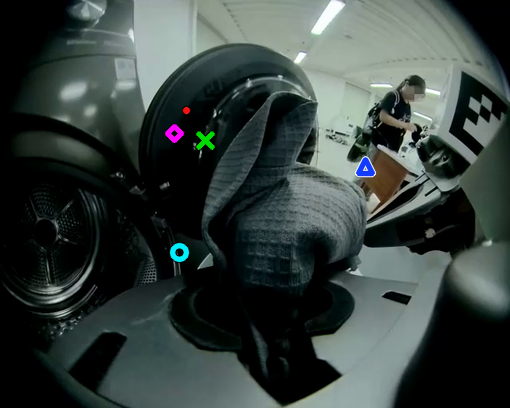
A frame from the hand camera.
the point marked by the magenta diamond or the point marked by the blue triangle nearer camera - the point marked by the magenta diamond
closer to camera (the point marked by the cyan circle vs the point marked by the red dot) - the point marked by the red dot
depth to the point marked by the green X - 13 cm
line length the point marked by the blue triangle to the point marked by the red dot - 147 cm
